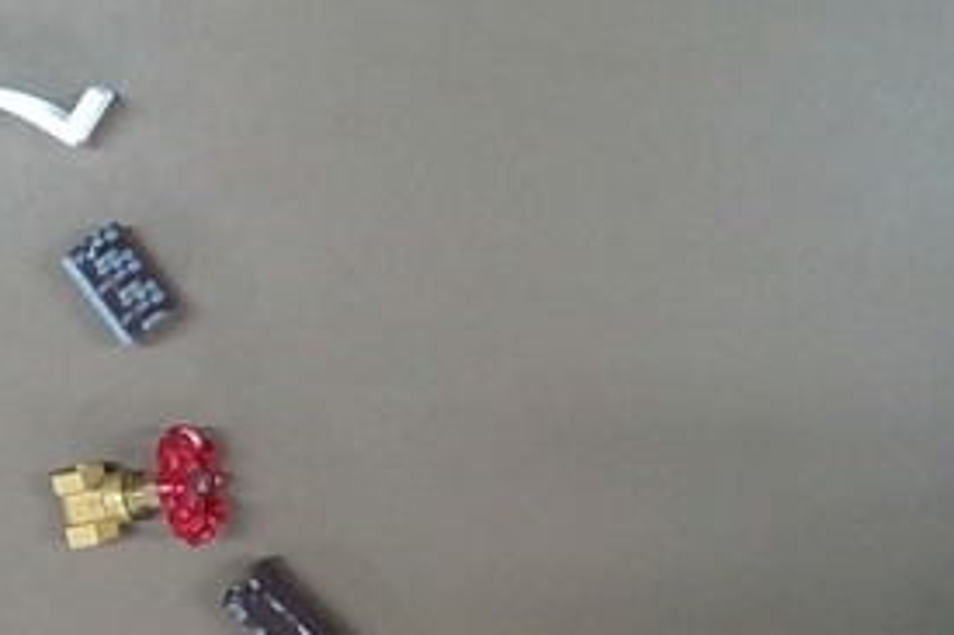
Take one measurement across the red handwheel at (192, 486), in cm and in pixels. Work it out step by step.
True size ≈ 4.9 cm
Opposite edges: (192, 428), (192, 543)
Size in pixels = 543 - 428 = 115 px
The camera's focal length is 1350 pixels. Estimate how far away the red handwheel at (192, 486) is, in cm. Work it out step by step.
Depth = focal length * true size / size in pixels = 1350 * 4.9 / 115 = 57.5 cm
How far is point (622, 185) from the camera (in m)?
0.583
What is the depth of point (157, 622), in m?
0.623
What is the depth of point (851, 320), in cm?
58.9
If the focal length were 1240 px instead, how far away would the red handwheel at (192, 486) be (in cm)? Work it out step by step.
Depth = focal length * true size / size in pixels = 1240 * 4.9 / 115 = 52.8 cm
